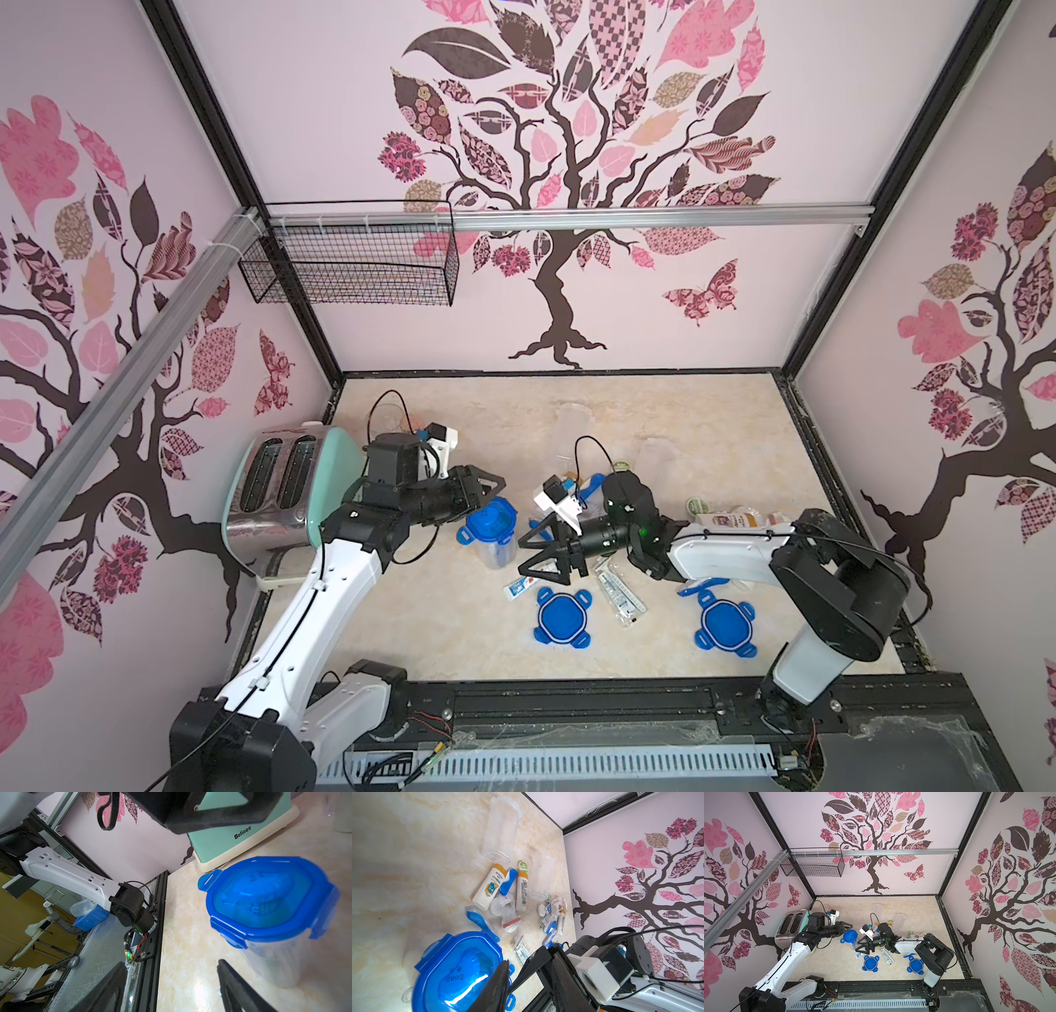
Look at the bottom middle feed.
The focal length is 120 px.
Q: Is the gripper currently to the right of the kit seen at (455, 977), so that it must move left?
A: yes
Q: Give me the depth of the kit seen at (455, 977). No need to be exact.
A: about 12 centimetres
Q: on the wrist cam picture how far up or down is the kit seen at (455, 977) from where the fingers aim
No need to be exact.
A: down: 3 centimetres
